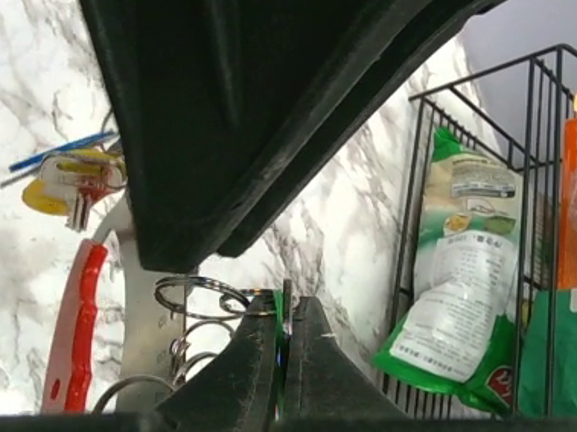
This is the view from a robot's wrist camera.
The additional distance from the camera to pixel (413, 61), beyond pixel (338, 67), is 30 millimeters.
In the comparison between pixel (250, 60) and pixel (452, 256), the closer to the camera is pixel (250, 60).
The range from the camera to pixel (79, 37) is 423 millimeters.
